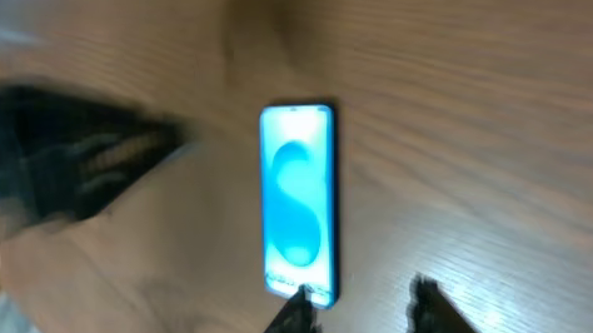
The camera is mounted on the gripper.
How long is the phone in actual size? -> 14.3 centimetres
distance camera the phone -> 31.4 centimetres
